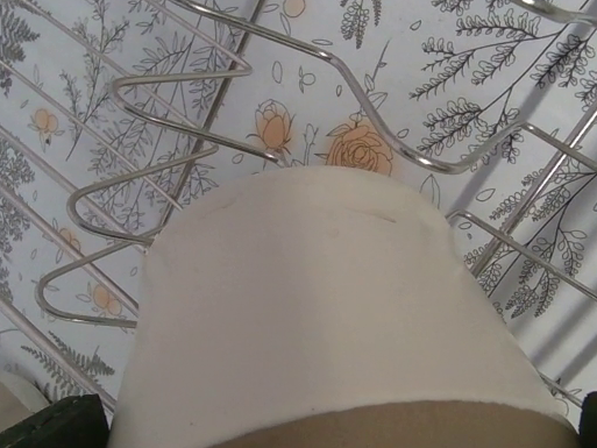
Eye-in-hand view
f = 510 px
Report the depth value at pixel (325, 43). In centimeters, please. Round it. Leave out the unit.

19

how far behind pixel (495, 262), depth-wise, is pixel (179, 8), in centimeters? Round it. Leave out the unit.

4

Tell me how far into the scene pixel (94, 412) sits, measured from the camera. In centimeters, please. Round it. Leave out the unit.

9

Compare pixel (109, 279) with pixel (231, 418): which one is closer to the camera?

pixel (231, 418)

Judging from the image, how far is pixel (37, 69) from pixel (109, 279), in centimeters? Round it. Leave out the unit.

11

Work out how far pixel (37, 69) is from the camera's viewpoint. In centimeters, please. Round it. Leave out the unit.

26

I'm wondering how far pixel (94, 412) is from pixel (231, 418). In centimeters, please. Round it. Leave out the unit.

4

